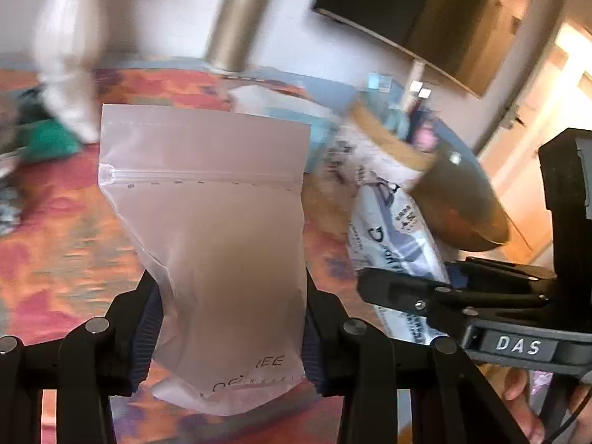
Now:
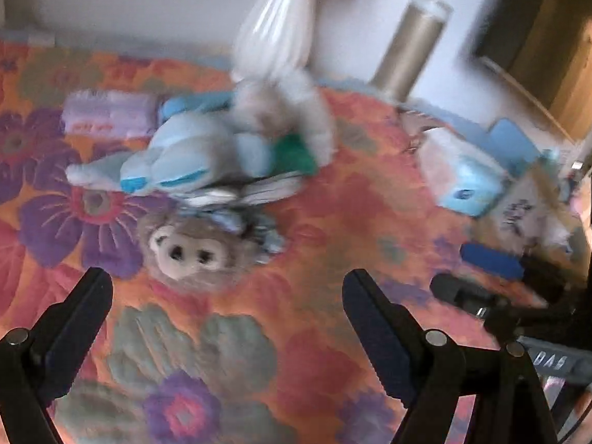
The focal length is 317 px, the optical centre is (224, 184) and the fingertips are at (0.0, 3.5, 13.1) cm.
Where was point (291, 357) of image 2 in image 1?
[22, 315]
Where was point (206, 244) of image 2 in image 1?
out of view
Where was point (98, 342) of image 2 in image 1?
out of view
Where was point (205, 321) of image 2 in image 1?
out of view
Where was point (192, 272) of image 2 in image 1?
out of view
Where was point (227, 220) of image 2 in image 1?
out of view
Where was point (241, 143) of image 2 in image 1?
out of view
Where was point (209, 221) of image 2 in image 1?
out of view
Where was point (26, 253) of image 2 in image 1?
out of view
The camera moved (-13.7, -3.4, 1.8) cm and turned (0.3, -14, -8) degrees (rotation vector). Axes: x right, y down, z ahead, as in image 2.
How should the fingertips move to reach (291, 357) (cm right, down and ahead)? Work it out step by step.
Same point in image 1: (22, 315)
Lens distortion: too large to triangulate
Depth ≈ 16.5 cm
Right of the camera ≈ 4.0 cm
Down from the camera ≈ 10.3 cm
From the fingertips = (right, down, depth) - fingertips = (4.0, 10.3, 16.5) - (0.0, 3.5, 13.1) = (4.0, 6.8, 3.4) cm
Would the fingertips close on that exact spot? no
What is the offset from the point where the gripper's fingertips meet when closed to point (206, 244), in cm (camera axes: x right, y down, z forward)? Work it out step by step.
Same point in image 1: out of view, so can't triangulate
Depth ≈ 15.9 cm
Right of the camera = (x - centre x) * depth / focal length = (206 - 224) * 15.9 / 317 = -0.9 cm
Down from the camera = (y - centre y) * depth / focal length = (244 - 184) * 15.9 / 317 = 3.0 cm
From the fingertips = (right, down, depth) - fingertips = (-0.9, 3.0, 15.9) - (0.0, 3.5, 13.1) = (-0.9, -0.5, 2.8) cm
Would the fingertips close on that exact spot? no
